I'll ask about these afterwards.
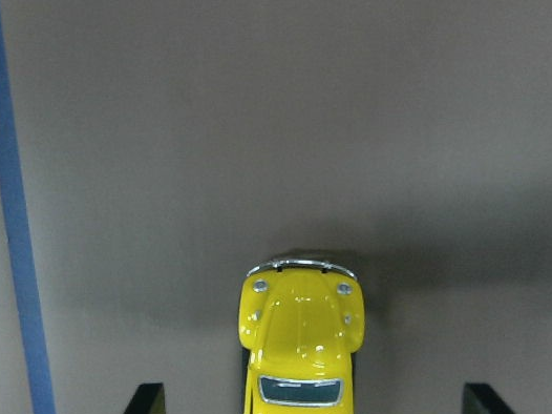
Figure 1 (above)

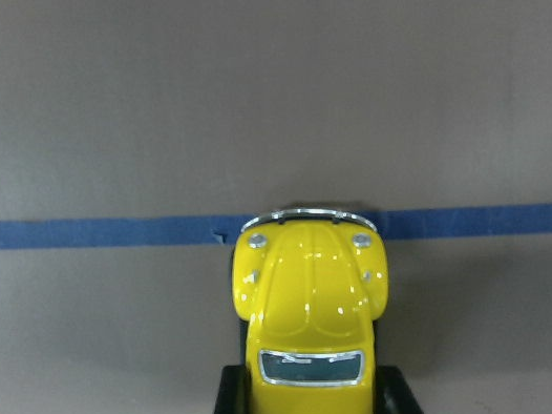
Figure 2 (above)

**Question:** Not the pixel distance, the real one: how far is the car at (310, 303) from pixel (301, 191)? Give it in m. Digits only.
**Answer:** 0.041

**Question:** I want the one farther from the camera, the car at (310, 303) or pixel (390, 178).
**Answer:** pixel (390, 178)

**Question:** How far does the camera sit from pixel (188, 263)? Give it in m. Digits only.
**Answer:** 0.169

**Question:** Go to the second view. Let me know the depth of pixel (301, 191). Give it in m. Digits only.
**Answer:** 0.164

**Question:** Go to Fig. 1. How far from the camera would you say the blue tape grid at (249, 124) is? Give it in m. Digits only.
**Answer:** 0.193

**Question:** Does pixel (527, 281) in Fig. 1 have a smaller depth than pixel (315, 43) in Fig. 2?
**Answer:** nope

